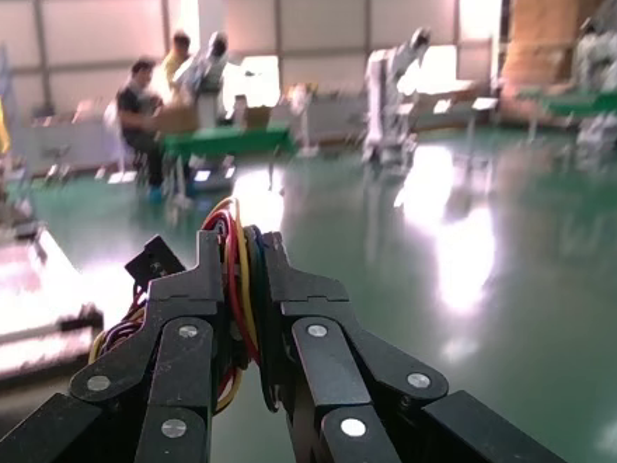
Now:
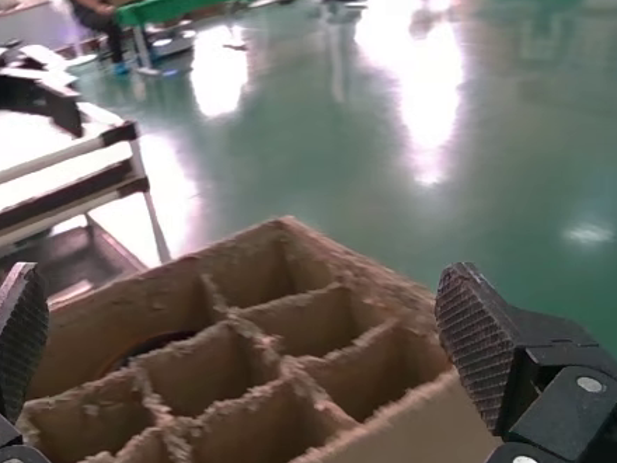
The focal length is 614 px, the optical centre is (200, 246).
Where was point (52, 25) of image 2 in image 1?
[101, 140]
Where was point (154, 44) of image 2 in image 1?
[194, 176]
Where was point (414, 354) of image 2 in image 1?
out of view
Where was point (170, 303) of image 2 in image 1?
out of view
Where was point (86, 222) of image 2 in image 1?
hidden
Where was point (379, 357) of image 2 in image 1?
out of view
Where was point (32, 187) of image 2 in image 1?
out of view
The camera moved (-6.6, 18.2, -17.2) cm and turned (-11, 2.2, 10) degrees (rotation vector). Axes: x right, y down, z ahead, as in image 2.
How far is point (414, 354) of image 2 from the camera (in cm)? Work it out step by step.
In image 1: out of view, so can't triangulate
Estimated depth ≈ 43.6 cm
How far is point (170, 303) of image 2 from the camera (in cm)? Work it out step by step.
In image 1: out of view, so can't triangulate
Estimated depth ≈ 55.4 cm
